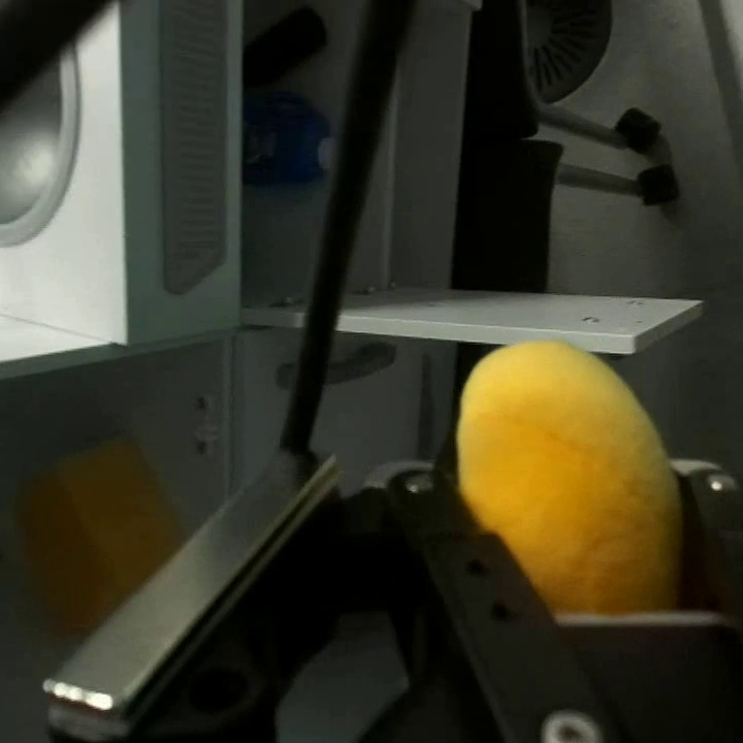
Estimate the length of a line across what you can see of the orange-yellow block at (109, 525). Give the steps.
Physical size ≈ 11.2 cm
Opposite edges: (29, 571), (161, 497)
Size in pixels = √((161 − 29)² + (571 − 497)²) = 151 px
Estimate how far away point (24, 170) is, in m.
0.417
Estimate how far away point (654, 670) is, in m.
0.087
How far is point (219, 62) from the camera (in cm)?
39.5
